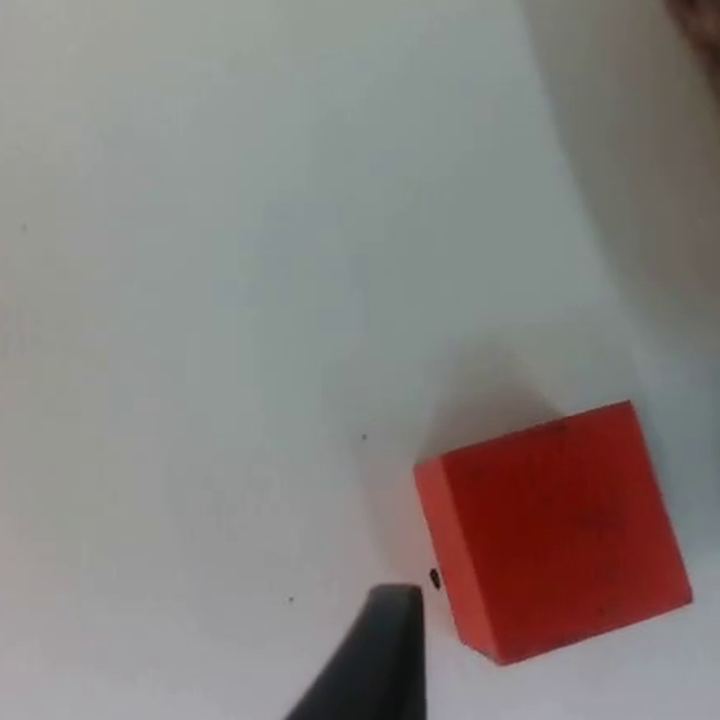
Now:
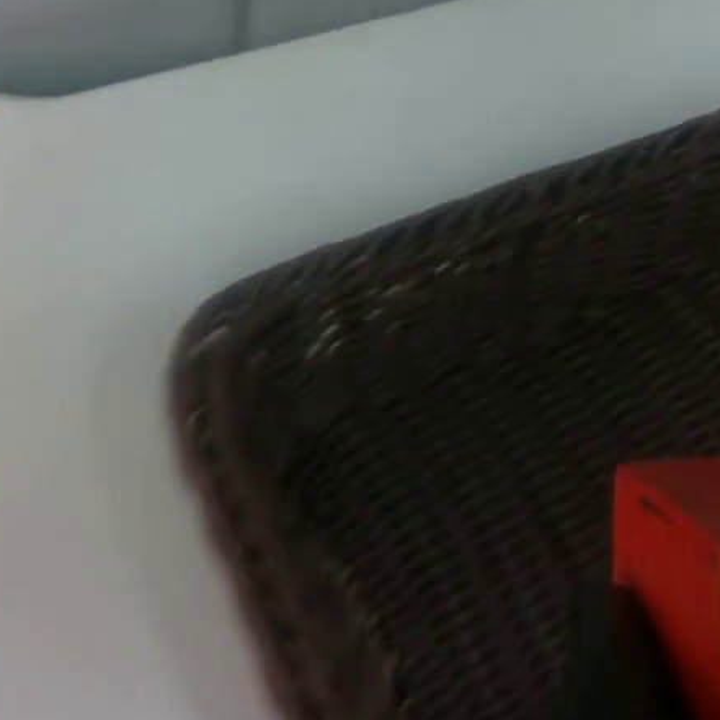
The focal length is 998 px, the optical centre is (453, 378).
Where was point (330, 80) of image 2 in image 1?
out of view
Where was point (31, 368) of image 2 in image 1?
out of view
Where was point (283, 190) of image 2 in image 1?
out of view
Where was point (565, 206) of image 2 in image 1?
out of view
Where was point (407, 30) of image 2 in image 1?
out of view
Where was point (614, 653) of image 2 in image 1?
on the gripper
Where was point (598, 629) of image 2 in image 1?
on the gripper
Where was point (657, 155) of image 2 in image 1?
out of view
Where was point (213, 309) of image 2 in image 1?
out of view
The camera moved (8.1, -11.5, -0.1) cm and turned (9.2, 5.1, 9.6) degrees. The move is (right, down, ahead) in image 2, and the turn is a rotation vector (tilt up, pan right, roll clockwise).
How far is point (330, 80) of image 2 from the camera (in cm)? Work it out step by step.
Same point in image 1: out of view, so can't triangulate
Depth ≈ 39.5 cm
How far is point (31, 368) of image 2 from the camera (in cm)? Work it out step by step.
Same point in image 1: out of view, so can't triangulate
Depth ≈ 33.1 cm
